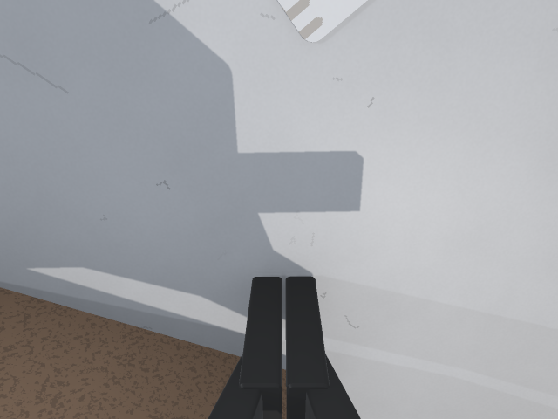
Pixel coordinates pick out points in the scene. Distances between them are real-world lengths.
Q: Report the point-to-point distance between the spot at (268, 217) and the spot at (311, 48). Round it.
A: Approximately 4 cm.
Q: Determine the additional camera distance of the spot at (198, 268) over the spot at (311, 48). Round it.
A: Roughly 2 cm.
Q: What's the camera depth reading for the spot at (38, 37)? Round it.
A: 8 cm, roughly.
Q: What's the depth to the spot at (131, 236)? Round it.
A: Roughly 10 cm.
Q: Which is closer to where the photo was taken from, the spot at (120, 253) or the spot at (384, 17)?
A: Pretty sure it's the spot at (384, 17).
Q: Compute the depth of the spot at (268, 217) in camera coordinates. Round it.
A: Somewhere near 10 cm.
